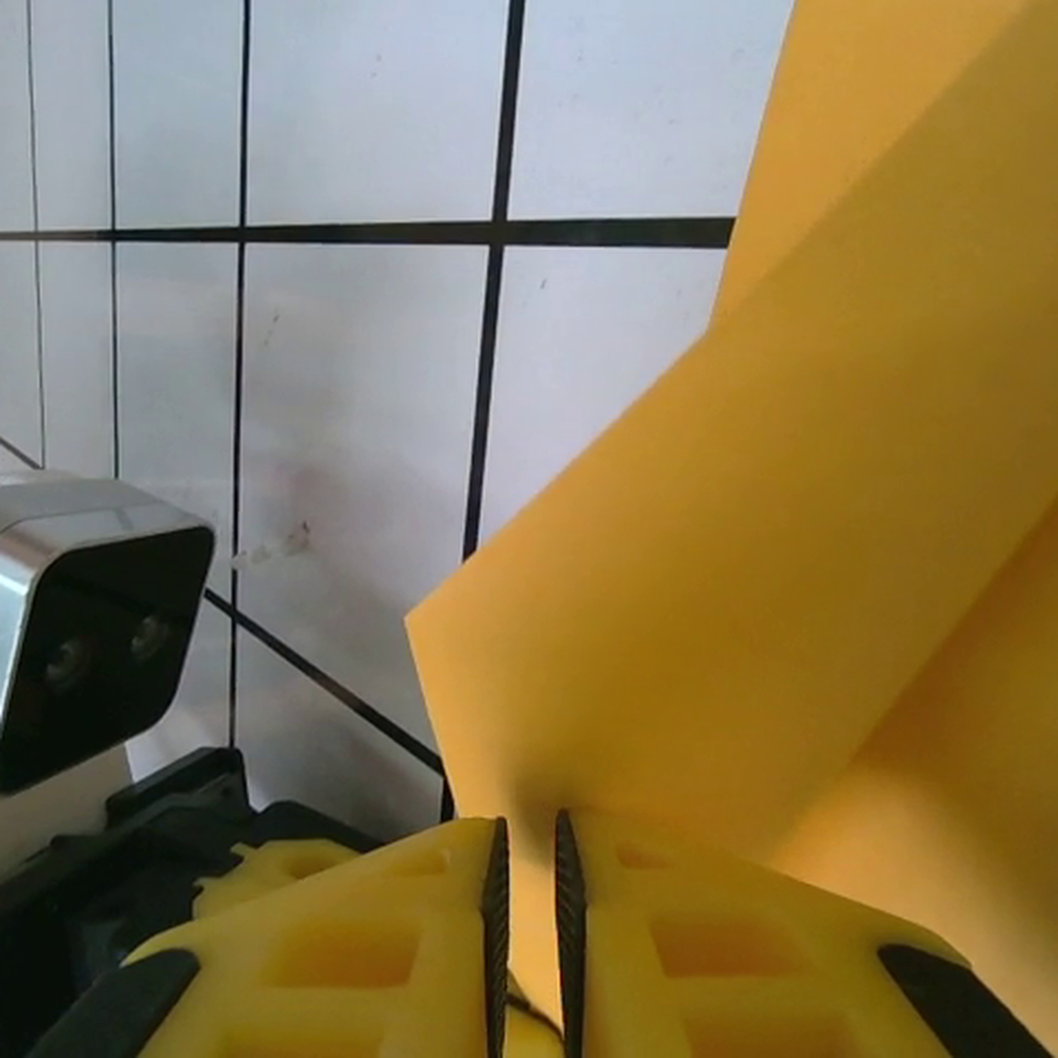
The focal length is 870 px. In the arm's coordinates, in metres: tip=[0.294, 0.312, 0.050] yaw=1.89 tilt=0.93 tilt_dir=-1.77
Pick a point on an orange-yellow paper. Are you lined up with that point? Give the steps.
Orange-yellow paper: at (695, 627)
Where the gripper would land if lowered straight down: (555, 851)
Error right in the picture: about 0.014 m
Error up in the picture: about 0.025 m
Picture right, in the arm's axes = (cos(yaw), sin(yaw)) = (cos(1.89), sin(1.89)) = (-0.314, 0.949)
Picture up, in the arm's axes = (-sin(yaw), cos(yaw)) = (-0.949, -0.314)
Move = error right * picture right + error up * picture up = 0.014 * (-0.314, 0.949) + 0.025 * (-0.949, -0.314) = (-0.028, 0.005) m
Goal = tip + move = (0.294, 0.312) + (-0.028, 0.005) = (0.266, 0.317) m
Distance to move = sqrt((-0.028)^2 + 0.005^2) = 0.028 m
Lined up (within 0.02 m)? 0.028 >= 0.02, so no
